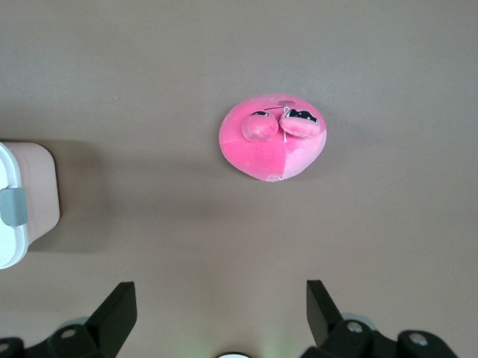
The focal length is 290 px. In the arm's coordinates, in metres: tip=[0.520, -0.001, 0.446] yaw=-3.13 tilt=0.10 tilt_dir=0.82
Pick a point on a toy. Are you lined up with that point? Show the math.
Toy: at (272, 134)
Spot straight below the gripper: (247, 174)
Offset right in the image ≈ 0.042 m
Offset up in the image ≈ 0.075 m
Image right, in the arm's axes = (cos(yaw), sin(yaw)) = (cos(-3.13), sin(-3.13)) = (-1.000, -0.012)
Image up, in the arm's axes = (-sin(yaw), cos(yaw)) = (0.012, -1.000)
Move = offset right * image right + offset up * image up = 0.042 * (-1.000, -0.012) + 0.075 * (0.012, -1.000) = (-0.041, -0.076) m
Target = tip + move = (0.520, -0.001) + (-0.041, -0.076) = (0.479, -0.077) m
Length of the move = sqrt((-0.041)^2 + (-0.076)^2) = 0.086 m
Lined up (within 0.02 m)? 0.086 >= 0.02, so no
